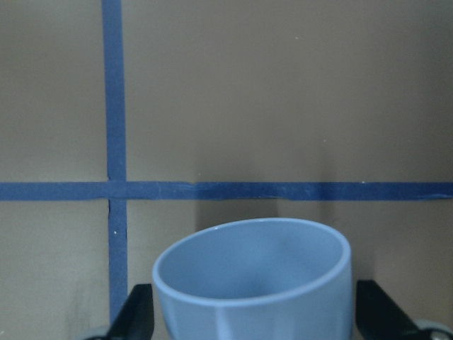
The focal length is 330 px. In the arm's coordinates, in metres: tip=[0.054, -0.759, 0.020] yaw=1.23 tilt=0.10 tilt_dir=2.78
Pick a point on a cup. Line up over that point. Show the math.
Cup: at (253, 279)
Where the gripper would land: (252, 289)
Gap right in the picture: about 0.001 m
Gap up in the picture: about 0.003 m
Picture right, in the arm's axes = (cos(yaw), sin(yaw)) = (cos(1.23), sin(1.23)) = (0.334, 0.942)
Picture up, in the arm's axes = (-sin(yaw), cos(yaw)) = (-0.942, 0.334)
Move = gap right * picture right + gap up * picture up = 0.001 * (0.334, 0.942) + 0.003 * (-0.942, 0.334) = (-0.002, 0.002) m
Target = tip + move = (0.054, -0.759) + (-0.002, 0.002) = (0.052, -0.757) m
Length of the move = sqrt((-0.002)^2 + 0.002^2) = 0.003 m
Lined up before moving (within 0.02 m)? 0.003 < 0.02, so yes
